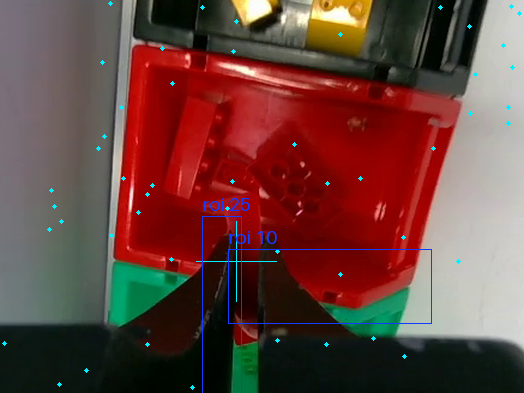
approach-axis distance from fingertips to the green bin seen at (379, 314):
40 millimetres
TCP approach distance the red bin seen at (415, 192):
93 millimetres
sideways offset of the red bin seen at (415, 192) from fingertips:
Right: 90 millimetres
